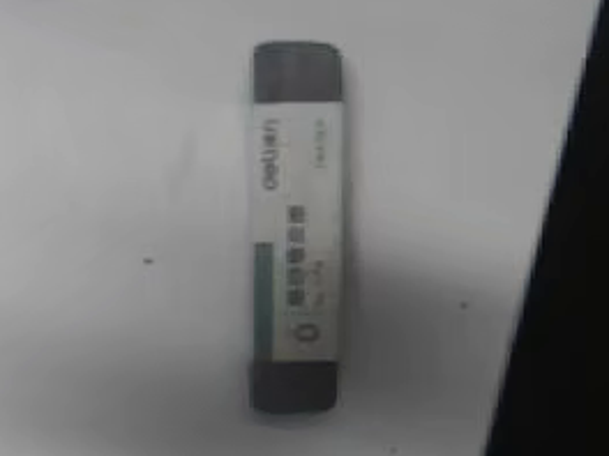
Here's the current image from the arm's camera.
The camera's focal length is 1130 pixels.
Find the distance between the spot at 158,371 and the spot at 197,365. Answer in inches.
0.3 inches.
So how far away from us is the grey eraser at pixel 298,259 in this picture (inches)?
8.0 inches.
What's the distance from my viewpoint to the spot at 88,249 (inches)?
7.9 inches.
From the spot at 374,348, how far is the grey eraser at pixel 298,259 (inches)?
0.8 inches.
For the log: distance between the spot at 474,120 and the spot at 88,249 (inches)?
2.8 inches.
